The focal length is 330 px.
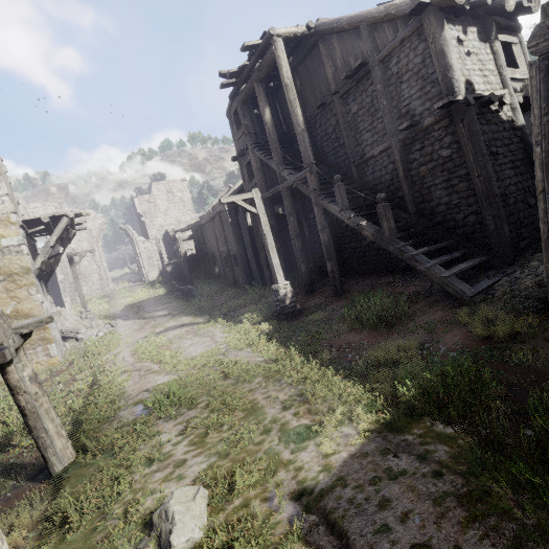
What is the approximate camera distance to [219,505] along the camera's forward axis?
404 centimetres

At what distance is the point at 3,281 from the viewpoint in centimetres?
1400

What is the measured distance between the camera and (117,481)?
532 centimetres

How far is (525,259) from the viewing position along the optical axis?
28.6 feet

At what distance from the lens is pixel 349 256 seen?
50.4 ft

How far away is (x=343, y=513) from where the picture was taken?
341 cm

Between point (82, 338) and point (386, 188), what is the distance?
16524mm

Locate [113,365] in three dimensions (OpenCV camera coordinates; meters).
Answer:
(-5.16, 2.90, 11.52)

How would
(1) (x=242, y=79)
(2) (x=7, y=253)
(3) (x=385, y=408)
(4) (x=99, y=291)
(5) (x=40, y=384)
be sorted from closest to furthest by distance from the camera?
(3) (x=385, y=408) < (5) (x=40, y=384) < (2) (x=7, y=253) < (1) (x=242, y=79) < (4) (x=99, y=291)

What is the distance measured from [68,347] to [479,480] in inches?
734

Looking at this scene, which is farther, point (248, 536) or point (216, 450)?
point (216, 450)

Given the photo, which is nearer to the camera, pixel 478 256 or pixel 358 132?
pixel 478 256

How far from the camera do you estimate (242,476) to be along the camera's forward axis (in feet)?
14.1

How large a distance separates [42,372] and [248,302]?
27.6 ft

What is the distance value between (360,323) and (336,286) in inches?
149

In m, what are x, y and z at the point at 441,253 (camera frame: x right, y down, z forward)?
(5.70, -0.73, 10.90)

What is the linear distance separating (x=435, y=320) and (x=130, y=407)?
7.29 meters

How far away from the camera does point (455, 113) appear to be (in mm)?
8869

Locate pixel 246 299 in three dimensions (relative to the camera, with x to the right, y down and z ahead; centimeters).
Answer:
(-141, 127, 1813)

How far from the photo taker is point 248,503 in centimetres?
399

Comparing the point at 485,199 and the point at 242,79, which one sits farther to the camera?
the point at 242,79

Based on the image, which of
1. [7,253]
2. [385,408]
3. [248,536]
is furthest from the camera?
[7,253]

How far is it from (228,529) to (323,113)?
14.7m
